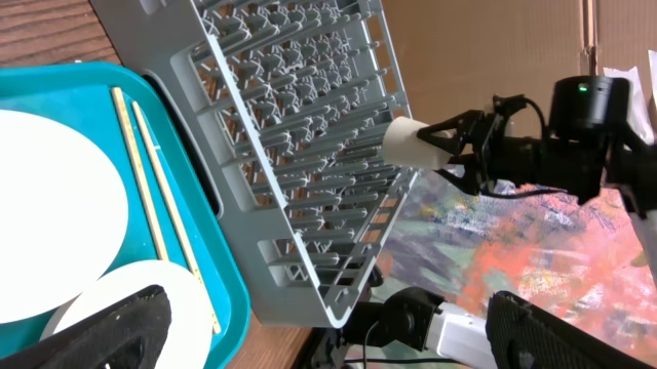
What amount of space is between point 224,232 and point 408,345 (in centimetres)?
27.1

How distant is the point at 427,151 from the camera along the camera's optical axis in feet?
1.525

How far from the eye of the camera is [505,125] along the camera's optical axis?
428 millimetres

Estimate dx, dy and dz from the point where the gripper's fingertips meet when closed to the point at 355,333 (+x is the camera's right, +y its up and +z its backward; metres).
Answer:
(0.038, -0.173, -0.369)

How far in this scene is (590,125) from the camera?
35.0 cm

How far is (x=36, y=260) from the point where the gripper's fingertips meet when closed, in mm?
200

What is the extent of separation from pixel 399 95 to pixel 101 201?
23.46 inches

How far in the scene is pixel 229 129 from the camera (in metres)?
0.314

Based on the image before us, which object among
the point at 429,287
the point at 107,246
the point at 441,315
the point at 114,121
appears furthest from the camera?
the point at 429,287

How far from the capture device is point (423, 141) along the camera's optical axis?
465mm

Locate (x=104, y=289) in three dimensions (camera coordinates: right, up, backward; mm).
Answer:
(-151, -70, -222)

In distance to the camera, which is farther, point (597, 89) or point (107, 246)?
point (597, 89)

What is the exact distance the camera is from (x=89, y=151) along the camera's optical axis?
0.227 metres

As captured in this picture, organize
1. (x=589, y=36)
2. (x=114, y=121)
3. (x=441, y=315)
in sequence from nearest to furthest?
(x=114, y=121), (x=441, y=315), (x=589, y=36)

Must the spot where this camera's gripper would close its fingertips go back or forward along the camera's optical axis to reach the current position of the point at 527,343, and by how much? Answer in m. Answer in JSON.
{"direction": "back", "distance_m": 0.018}

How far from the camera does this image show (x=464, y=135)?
41.4 cm

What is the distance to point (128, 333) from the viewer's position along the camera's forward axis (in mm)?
77

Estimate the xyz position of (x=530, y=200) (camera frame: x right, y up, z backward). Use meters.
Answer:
(0.514, -0.037, -0.844)

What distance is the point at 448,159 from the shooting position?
0.451 m

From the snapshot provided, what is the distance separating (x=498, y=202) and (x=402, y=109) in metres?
0.397

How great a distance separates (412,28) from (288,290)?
676 millimetres

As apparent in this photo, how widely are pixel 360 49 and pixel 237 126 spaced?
44.5 cm

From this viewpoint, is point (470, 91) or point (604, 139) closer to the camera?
point (604, 139)

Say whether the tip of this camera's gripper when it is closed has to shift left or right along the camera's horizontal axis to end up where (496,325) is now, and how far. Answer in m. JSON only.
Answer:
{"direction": "right", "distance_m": 0.047}

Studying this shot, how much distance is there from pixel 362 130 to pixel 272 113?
29.6 cm

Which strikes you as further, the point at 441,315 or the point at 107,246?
the point at 441,315

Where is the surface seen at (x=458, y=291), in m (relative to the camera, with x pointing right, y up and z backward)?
(0.410, -0.336, -1.051)
